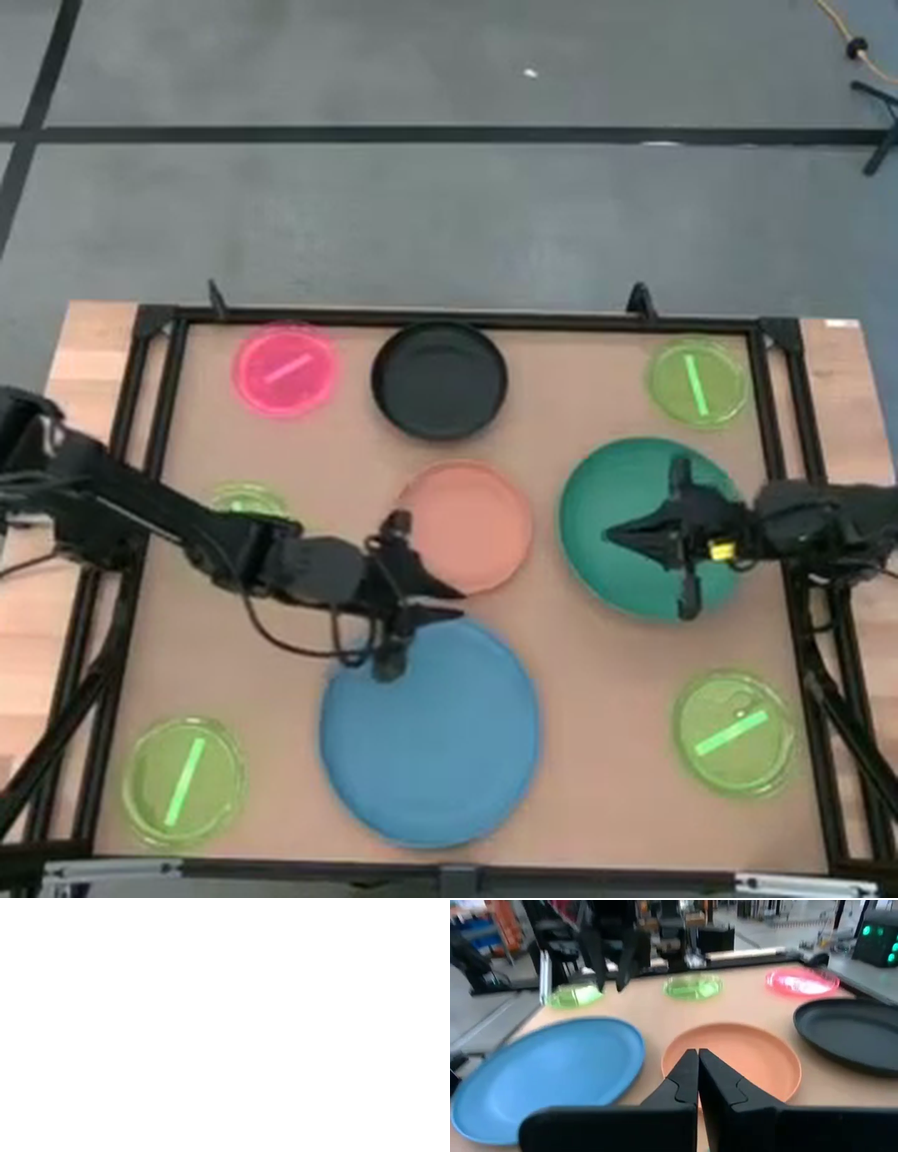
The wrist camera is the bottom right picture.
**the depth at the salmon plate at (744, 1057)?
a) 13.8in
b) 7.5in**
a)

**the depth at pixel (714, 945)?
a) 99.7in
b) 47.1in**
a)

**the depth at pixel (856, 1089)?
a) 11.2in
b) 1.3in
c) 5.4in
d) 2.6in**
a)

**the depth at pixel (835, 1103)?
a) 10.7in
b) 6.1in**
a)

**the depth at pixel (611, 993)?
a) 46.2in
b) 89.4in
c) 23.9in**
c)

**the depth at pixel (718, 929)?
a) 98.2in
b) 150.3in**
a)

